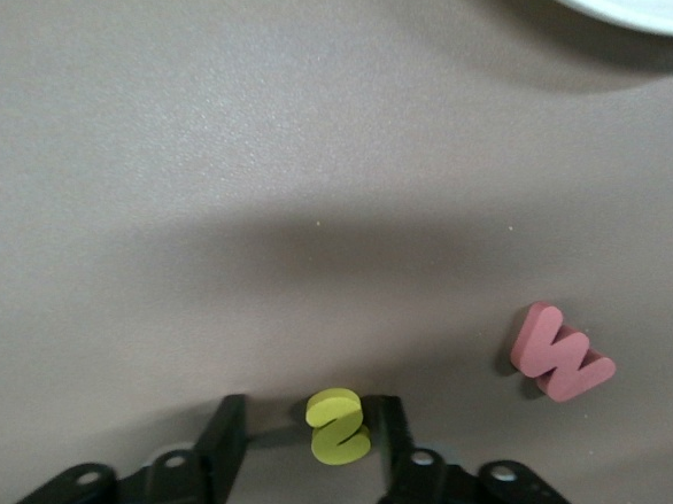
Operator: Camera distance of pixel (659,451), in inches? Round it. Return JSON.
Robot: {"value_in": 7}
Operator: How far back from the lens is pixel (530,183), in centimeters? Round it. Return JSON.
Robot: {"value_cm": 15}
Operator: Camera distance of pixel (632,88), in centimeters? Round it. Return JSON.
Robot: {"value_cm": 14}
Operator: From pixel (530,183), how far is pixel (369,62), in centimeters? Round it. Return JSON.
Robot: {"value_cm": 7}
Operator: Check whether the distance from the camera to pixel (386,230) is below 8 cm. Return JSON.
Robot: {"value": false}
